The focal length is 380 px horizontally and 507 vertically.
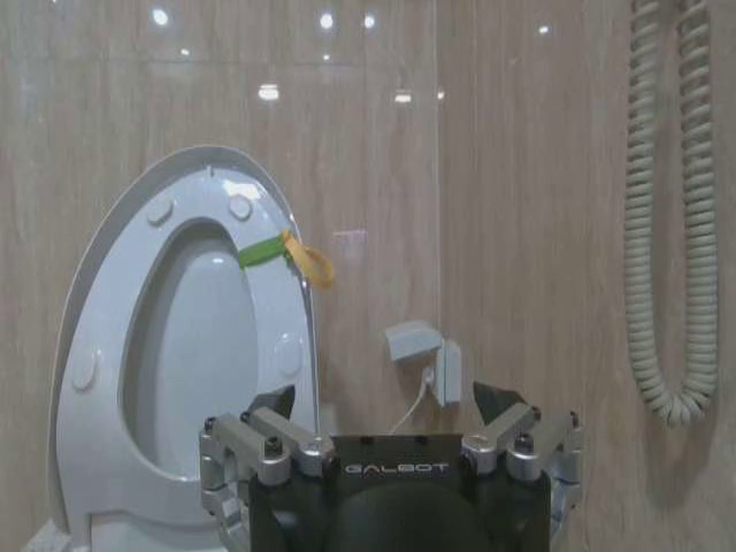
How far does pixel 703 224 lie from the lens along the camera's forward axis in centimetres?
23.4

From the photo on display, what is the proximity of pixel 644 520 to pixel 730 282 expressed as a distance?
0.17 meters

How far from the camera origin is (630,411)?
314mm

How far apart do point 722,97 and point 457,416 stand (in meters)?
0.64

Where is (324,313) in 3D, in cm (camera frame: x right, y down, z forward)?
(-11.4, 6.2, 90.2)

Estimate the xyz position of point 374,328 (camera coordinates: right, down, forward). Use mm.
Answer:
(7, 90, 909)

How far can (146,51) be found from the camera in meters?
0.85

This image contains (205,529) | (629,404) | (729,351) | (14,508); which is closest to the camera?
(729,351)

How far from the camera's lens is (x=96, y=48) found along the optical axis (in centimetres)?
83.4

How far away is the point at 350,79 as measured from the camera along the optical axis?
2.967ft

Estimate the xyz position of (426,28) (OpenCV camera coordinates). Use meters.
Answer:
(0.137, -0.473, 0.921)

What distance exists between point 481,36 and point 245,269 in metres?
0.51

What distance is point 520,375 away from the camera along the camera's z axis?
1.666 ft

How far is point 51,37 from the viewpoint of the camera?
2.700 ft

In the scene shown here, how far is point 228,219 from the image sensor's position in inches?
23.97

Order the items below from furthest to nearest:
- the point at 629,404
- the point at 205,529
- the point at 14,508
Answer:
the point at 14,508 > the point at 205,529 > the point at 629,404

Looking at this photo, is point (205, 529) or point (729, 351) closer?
point (729, 351)

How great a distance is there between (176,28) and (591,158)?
90.5 cm

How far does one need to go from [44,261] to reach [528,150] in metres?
1.01

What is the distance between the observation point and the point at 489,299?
0.62 m

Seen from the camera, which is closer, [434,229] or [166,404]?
[166,404]

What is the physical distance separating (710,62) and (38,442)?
3.821 feet
